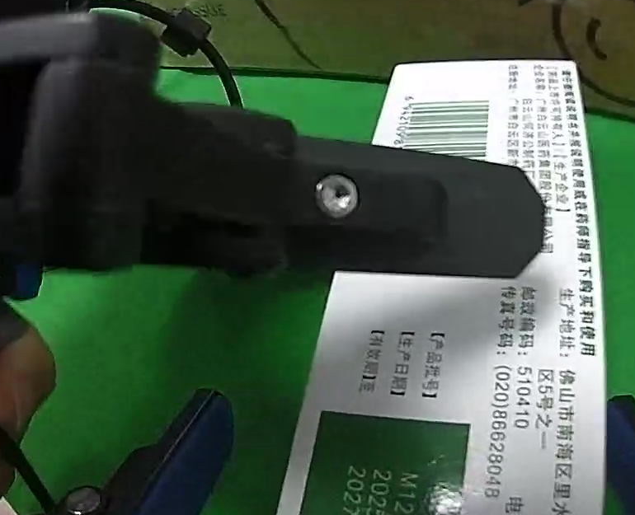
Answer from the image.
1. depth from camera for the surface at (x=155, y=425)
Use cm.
15.8 centimetres from the camera.
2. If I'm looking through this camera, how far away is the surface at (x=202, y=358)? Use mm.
Close to 167 millimetres.
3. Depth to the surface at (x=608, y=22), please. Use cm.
It's roughly 13.9 centimetres from the lens.
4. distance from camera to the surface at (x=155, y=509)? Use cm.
It's 8.1 centimetres away.
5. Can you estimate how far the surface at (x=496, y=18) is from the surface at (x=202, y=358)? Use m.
I get 0.159 metres.
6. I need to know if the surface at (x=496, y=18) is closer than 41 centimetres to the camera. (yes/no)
Yes
